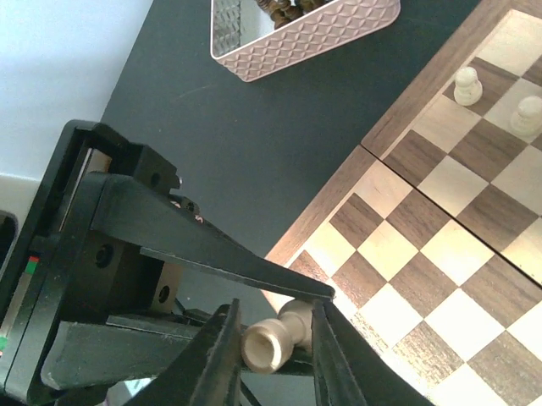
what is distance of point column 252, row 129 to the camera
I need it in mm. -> Roughly 348 mm.
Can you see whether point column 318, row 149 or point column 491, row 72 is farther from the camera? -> That's point column 318, row 149.
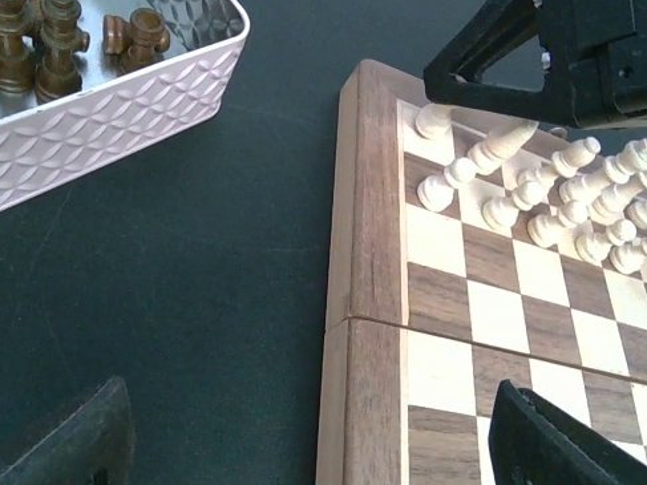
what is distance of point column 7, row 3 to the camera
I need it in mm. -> Roughly 165 mm.
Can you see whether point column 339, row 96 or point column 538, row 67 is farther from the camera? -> That's point column 538, row 67.
